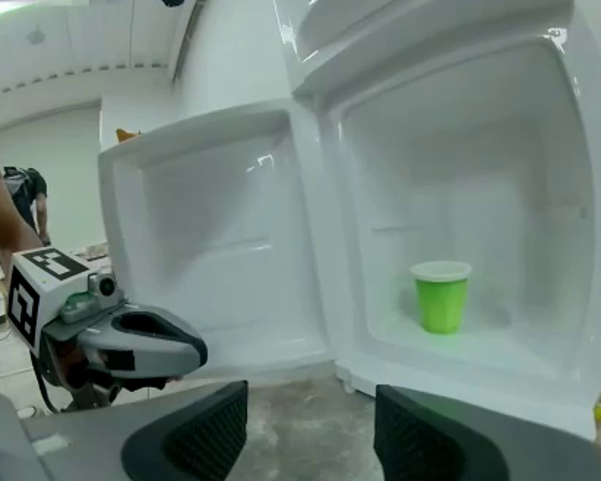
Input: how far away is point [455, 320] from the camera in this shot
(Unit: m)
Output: Around 0.219 m.
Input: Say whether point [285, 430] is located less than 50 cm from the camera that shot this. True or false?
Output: True
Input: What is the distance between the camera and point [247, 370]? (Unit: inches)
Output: 10.4 in or so.
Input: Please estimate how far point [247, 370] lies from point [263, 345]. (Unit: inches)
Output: Roughly 1.6 in in a straight line.
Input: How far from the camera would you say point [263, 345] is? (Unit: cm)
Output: Maybe 28.0 cm.
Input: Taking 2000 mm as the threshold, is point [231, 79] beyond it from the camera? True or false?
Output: False
